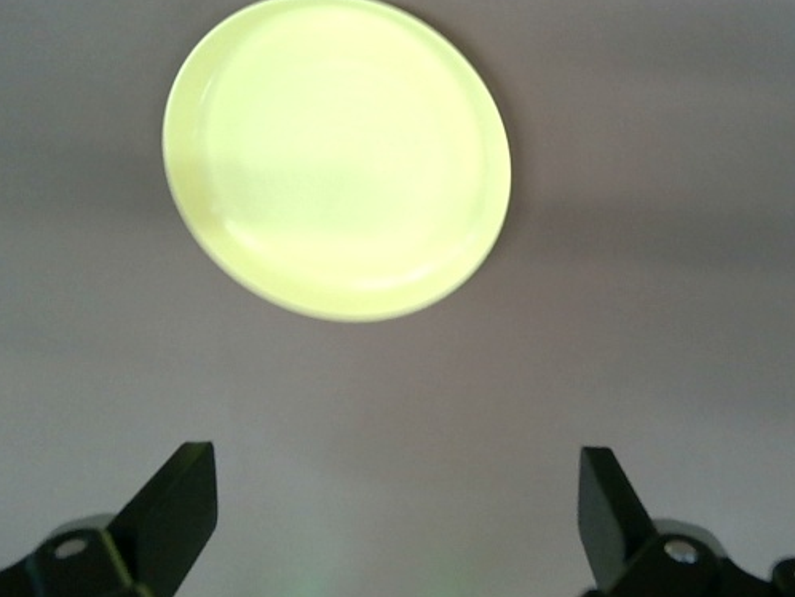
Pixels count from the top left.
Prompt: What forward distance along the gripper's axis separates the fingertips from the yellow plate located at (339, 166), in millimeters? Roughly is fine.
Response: Close to 186 mm.

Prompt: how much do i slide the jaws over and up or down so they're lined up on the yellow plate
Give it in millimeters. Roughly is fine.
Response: The move is 45 mm to the left and 77 mm up.

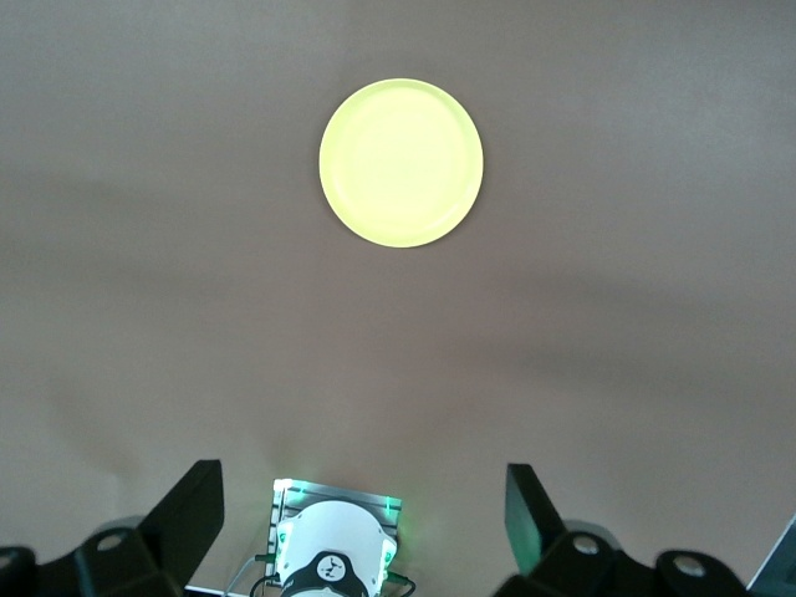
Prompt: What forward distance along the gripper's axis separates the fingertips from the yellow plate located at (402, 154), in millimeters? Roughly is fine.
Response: Close to 411 mm.

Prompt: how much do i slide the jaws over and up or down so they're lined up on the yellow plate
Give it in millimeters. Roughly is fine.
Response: The move is 16 mm to the right and 180 mm up.

